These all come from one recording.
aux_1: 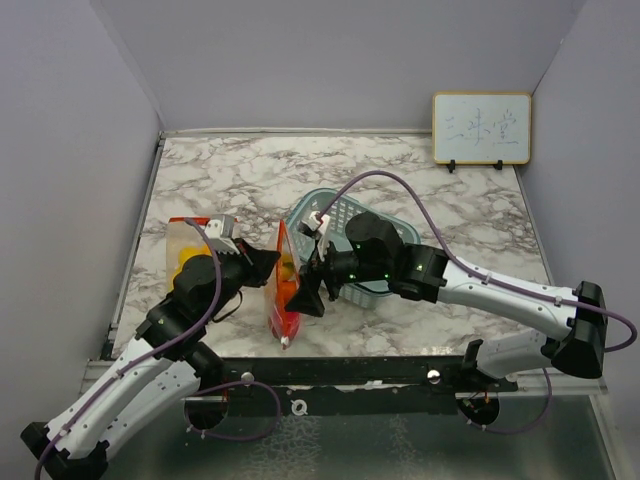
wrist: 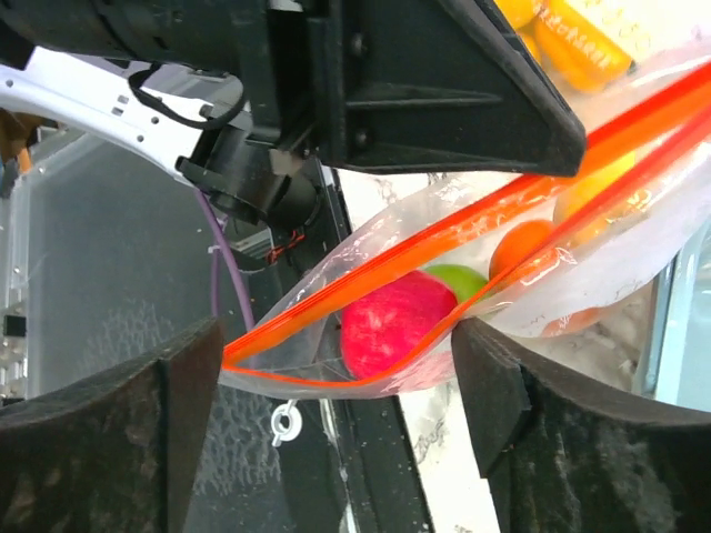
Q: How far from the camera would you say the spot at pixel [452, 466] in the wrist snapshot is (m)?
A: 0.347
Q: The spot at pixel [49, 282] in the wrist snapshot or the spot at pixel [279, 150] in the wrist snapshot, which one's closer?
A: spot at pixel [279, 150] in the wrist snapshot
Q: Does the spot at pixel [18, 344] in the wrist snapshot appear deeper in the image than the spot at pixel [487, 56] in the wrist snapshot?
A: yes
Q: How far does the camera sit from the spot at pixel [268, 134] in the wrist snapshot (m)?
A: 0.134
